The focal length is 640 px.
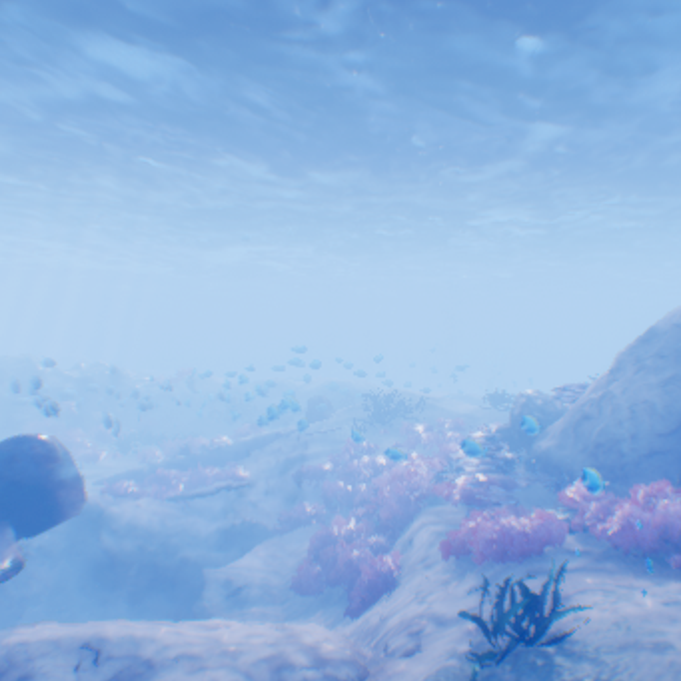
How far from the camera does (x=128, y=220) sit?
135 feet

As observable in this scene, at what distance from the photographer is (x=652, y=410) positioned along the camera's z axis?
1377 centimetres

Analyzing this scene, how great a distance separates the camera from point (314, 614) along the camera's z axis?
14.1 m

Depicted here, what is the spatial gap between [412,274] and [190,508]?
162 ft

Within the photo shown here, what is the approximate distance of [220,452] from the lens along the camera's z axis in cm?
2592

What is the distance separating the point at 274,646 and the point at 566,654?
13.9 feet

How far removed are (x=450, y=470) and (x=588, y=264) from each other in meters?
44.4

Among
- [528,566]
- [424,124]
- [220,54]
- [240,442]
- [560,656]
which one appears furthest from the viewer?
[240,442]

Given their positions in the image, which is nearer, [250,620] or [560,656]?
[560,656]

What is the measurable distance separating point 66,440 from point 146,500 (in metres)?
10.6

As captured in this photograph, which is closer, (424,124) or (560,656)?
(560,656)

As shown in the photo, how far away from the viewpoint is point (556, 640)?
7566mm

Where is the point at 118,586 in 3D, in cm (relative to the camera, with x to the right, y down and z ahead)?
(-628, 707, 1853)

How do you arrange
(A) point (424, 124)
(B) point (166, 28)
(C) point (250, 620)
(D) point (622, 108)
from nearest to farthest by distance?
(C) point (250, 620), (B) point (166, 28), (D) point (622, 108), (A) point (424, 124)

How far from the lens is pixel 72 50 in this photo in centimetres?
1733

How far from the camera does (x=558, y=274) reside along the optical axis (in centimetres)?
6474

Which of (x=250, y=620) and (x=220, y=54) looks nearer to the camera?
(x=250, y=620)

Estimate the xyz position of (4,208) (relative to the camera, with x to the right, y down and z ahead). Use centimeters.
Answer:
(-1927, -756, 3860)

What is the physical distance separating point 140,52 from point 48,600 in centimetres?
1541

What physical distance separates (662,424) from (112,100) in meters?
18.4

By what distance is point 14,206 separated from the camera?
37917 millimetres

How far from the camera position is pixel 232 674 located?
8.71 meters

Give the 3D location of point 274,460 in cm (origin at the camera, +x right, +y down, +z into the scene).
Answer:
(-247, 468, 2481)
